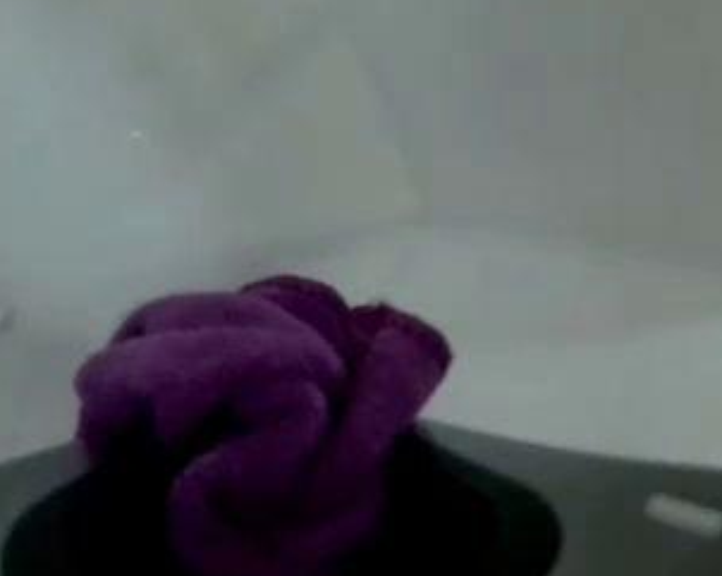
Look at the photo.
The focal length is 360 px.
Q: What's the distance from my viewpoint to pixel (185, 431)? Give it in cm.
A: The camera is 8.1 cm from pixel (185, 431).
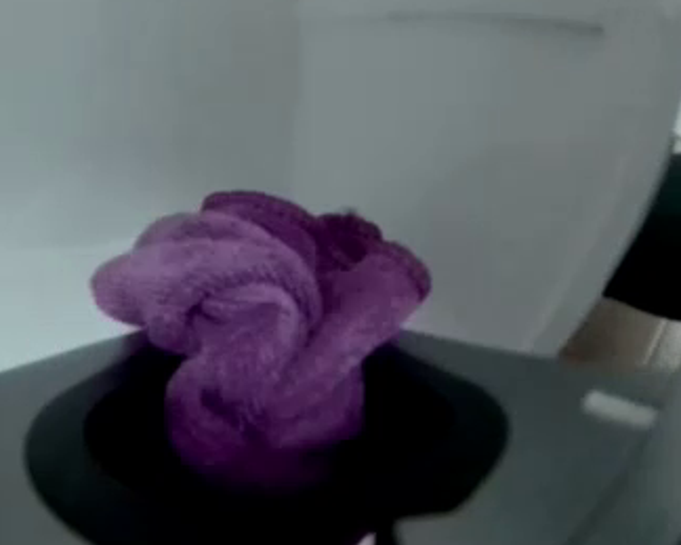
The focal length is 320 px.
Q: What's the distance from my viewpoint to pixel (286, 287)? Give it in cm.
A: The camera is 8.5 cm from pixel (286, 287).
